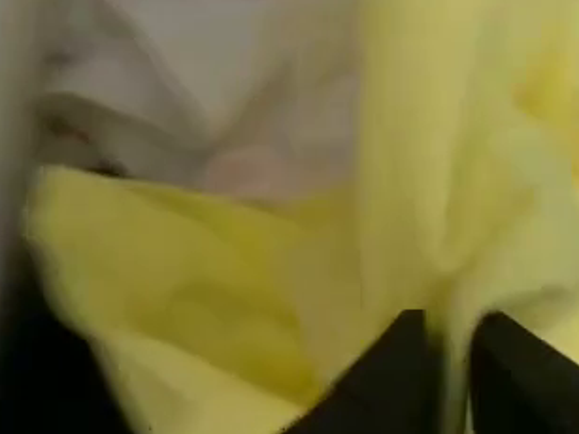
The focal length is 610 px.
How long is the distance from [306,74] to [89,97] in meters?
0.083

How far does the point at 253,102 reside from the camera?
0.252m

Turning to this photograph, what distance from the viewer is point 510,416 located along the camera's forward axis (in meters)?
0.074

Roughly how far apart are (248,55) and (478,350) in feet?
0.622

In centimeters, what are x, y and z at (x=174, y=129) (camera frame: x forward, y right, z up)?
(25.2, -4.3, 3.4)

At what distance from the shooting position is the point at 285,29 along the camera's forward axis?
25.6 cm

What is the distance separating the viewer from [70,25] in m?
0.261

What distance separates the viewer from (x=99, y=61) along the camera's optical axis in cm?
25.7

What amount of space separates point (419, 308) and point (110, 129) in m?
0.191

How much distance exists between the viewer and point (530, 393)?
6.7 centimetres

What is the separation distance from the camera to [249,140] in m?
0.254

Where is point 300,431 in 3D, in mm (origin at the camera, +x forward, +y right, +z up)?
(63, 1, -22)

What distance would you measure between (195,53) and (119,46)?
0.031 m

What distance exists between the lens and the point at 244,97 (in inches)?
9.80

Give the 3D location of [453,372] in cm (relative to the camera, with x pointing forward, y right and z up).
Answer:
(9.5, 2.6, -2.5)

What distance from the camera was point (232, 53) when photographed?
0.821 ft
